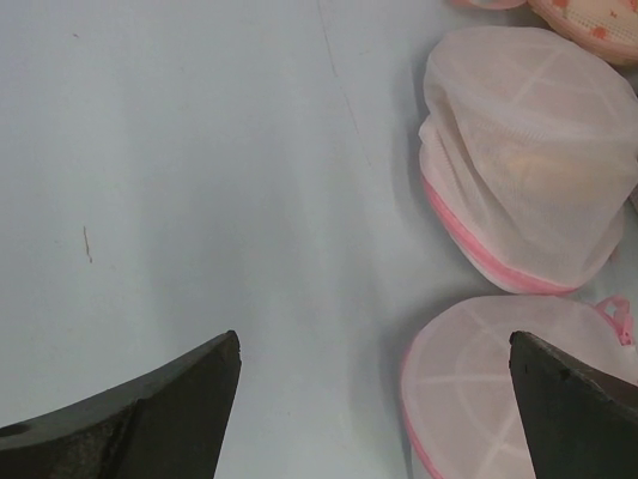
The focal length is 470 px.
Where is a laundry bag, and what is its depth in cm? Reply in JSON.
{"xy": [536, 131], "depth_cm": 28.4}
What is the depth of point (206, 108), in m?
0.33
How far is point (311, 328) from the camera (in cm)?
33.6
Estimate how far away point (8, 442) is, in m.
0.07
